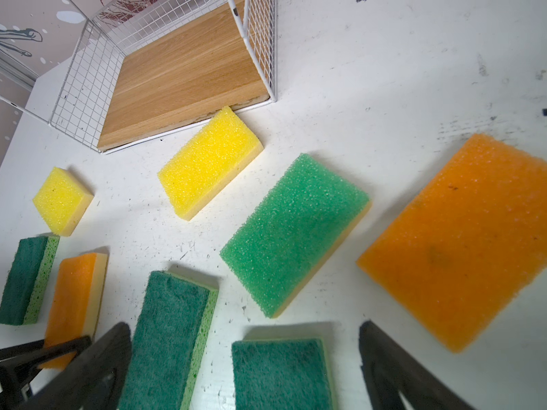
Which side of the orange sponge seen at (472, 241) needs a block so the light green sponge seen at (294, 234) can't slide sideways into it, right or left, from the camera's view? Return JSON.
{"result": "left"}
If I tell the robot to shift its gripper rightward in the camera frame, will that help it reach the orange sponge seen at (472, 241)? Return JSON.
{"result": "yes"}
